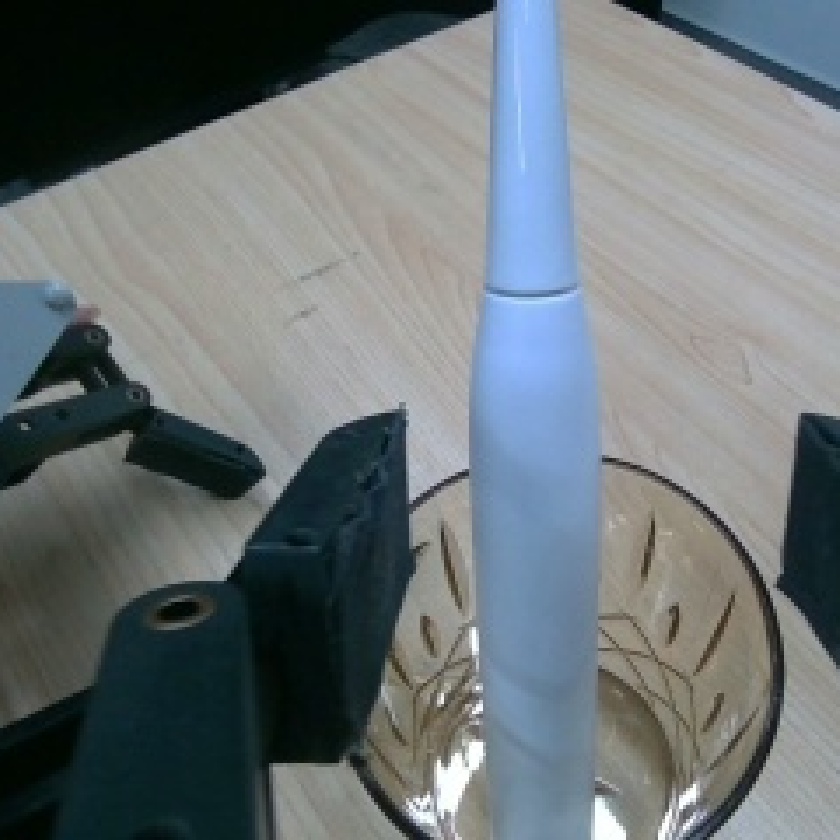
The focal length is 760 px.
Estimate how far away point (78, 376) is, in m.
0.238
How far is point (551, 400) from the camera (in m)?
0.123
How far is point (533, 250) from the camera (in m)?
0.117
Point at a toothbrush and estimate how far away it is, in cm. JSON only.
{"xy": [533, 421], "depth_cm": 12.4}
